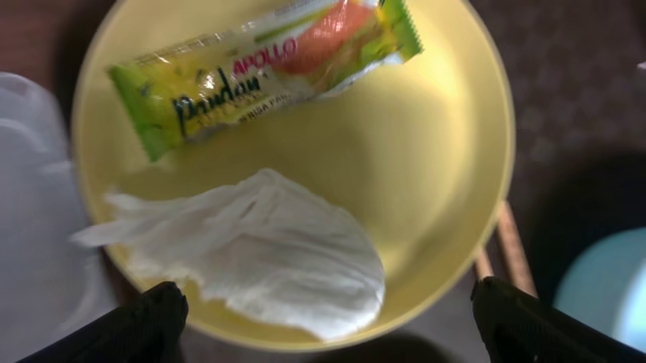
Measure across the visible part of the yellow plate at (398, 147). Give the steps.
Physical size ≈ 17.9 cm
Edge pixels: (80, 175), (509, 175)
Size in pixels = 509 − 80 = 429 px
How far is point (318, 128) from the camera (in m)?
0.158
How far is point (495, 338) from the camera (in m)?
0.079
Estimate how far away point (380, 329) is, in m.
0.137
